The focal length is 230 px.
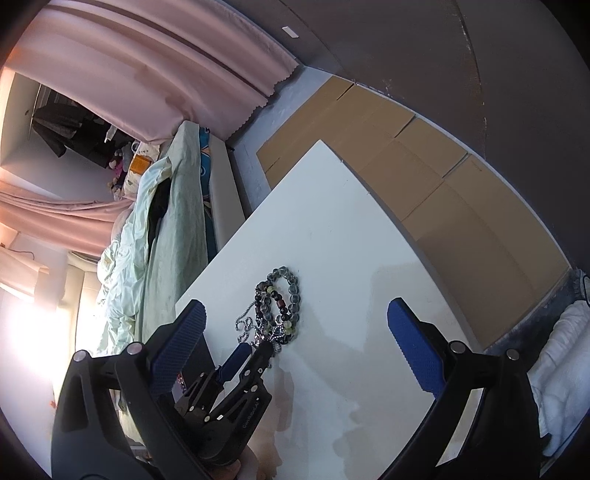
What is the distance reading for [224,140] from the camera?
1.55 meters

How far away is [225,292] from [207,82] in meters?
1.48

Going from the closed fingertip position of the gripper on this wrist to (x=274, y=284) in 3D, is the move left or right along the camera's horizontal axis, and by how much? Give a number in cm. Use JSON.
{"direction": "left", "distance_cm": 2.5}

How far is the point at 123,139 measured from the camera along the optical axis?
2.07 metres

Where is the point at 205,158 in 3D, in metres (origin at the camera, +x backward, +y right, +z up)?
(-1.101, -0.481, 0.420)

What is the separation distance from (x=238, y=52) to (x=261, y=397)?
1.65 metres

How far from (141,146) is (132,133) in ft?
1.17

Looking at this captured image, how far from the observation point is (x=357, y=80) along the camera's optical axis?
0.87 metres

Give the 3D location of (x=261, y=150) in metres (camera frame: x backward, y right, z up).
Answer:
(-1.317, -0.210, 0.529)

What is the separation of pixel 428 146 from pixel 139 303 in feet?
3.87

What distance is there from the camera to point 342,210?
0.721 ft

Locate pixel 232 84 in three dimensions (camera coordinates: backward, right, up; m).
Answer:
(-1.206, -0.418, 1.006)

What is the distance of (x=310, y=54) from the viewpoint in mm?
997

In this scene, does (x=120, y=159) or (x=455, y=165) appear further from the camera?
(x=120, y=159)

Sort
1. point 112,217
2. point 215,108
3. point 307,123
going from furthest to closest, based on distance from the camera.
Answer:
1. point 112,217
2. point 215,108
3. point 307,123

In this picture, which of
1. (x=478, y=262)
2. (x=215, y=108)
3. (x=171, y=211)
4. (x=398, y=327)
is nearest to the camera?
(x=398, y=327)

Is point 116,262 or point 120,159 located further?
point 120,159

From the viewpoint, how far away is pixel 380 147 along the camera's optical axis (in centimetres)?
74.4

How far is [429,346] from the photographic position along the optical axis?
0.07 meters

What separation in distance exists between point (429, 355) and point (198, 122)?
5.730 feet

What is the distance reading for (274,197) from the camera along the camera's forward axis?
303mm

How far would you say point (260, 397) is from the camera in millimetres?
150

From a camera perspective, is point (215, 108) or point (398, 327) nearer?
point (398, 327)

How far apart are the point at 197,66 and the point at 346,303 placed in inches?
61.74

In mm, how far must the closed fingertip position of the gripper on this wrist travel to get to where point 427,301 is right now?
97

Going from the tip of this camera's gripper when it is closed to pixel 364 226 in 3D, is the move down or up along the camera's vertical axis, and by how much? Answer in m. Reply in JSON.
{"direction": "up", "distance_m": 0.046}

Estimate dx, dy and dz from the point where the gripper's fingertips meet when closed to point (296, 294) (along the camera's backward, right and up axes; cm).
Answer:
(-9.8, 0.0, -2.2)
